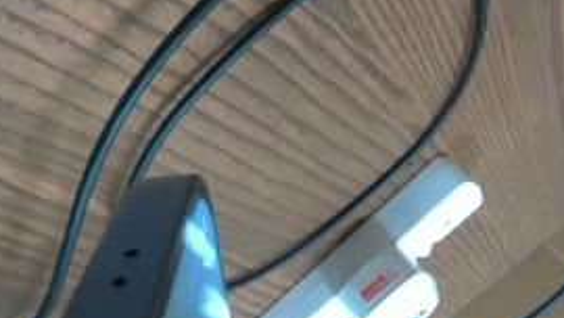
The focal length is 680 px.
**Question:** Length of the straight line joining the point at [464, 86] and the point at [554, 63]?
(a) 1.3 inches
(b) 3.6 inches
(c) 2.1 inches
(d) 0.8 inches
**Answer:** b

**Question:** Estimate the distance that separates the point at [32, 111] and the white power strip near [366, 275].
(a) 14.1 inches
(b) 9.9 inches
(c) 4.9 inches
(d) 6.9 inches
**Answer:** b

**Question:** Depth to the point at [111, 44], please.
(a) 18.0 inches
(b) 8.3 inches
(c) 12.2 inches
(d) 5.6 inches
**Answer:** b

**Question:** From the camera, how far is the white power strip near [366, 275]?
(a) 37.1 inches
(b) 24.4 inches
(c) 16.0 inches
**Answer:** c

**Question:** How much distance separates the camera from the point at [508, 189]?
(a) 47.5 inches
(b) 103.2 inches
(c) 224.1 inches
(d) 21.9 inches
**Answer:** d

